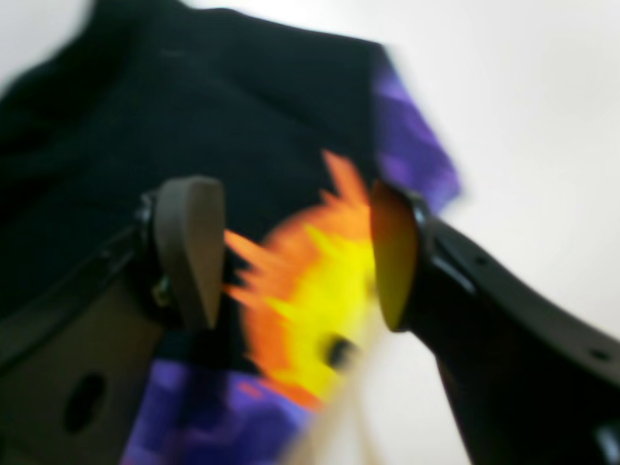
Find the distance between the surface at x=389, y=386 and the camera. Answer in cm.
Approximately 19.9 cm
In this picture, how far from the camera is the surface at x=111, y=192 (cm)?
Approximately 19.2 cm
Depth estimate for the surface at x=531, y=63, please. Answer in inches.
Approximately 9.4 in
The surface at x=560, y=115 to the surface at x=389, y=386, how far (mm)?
Approximately 203 mm
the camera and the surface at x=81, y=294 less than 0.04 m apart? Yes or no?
No
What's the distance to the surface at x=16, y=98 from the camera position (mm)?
Approximately 193 mm
